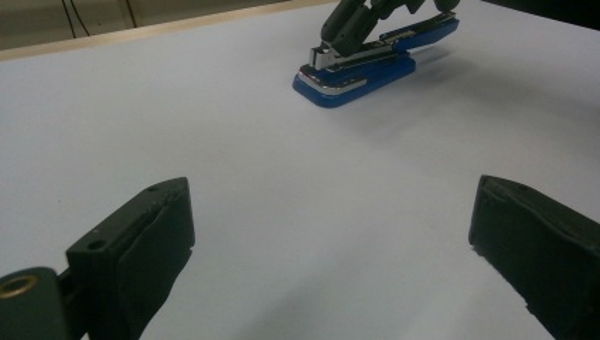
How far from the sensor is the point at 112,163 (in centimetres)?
20.7

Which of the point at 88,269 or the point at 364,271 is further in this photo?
the point at 364,271

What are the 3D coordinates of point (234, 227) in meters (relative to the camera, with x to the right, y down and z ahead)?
(-0.037, 0.033, 0.175)

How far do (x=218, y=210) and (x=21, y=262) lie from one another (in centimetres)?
9.9

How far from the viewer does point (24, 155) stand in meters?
0.21

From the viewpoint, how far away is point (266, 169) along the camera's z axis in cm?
21.0

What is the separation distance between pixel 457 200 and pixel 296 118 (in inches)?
5.33

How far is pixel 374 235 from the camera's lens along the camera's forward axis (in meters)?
0.17

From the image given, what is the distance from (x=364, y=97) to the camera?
28.4 centimetres

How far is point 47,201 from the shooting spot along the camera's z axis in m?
0.18

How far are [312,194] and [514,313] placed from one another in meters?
0.12

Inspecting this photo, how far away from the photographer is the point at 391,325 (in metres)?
0.14

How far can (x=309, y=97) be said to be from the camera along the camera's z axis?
10.83 inches

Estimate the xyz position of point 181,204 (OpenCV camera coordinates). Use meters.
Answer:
(-0.032, 0.010, 0.084)

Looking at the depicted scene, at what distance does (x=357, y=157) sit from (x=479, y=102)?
0.15 metres

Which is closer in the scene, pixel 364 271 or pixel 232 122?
pixel 364 271

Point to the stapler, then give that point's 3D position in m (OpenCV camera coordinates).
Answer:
(368, 67), at (0.067, -0.097, 0.292)

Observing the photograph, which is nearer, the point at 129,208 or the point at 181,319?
the point at 129,208
